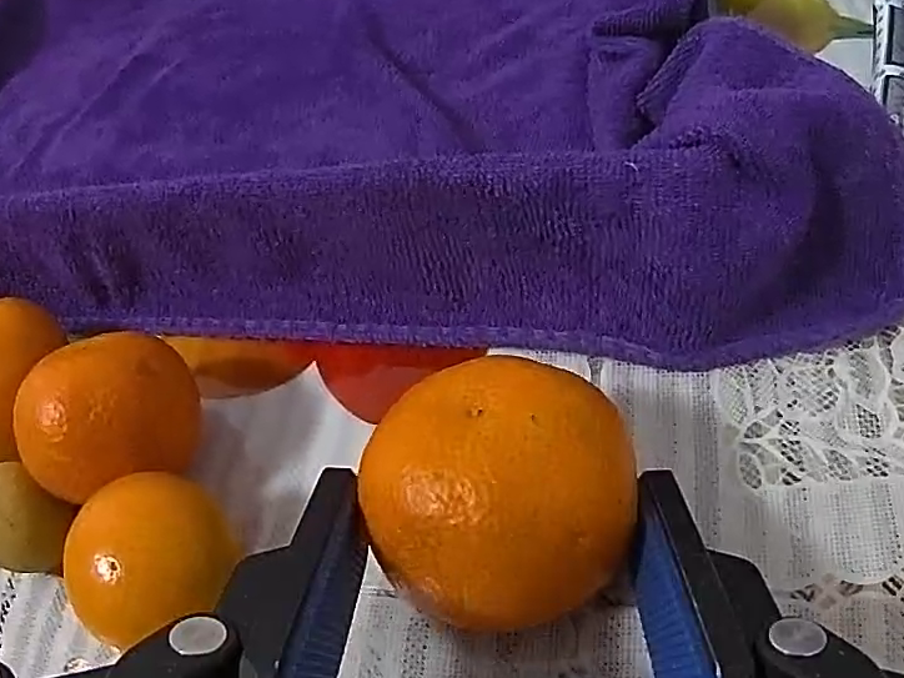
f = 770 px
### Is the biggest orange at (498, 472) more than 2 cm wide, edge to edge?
yes

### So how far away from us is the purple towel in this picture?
20.7 cm

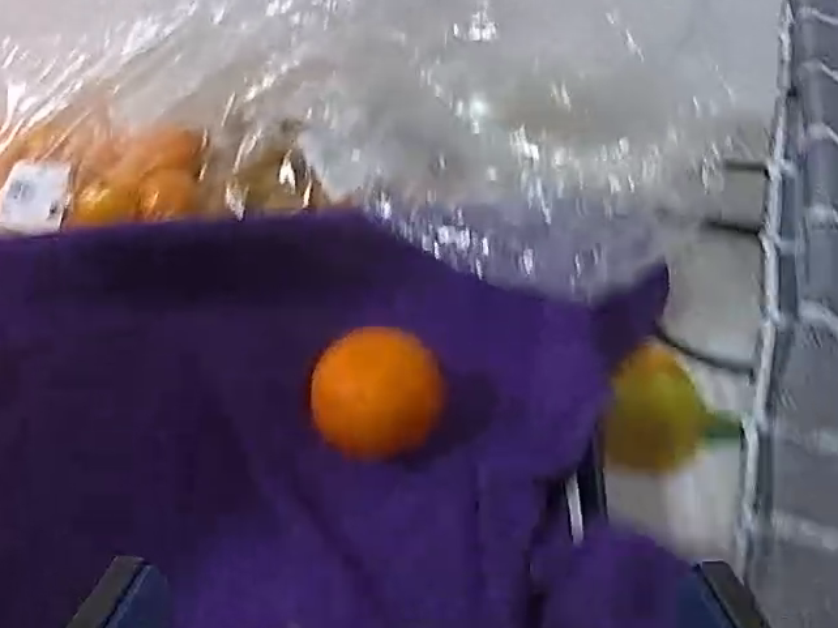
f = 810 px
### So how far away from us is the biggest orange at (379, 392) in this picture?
24.7 cm

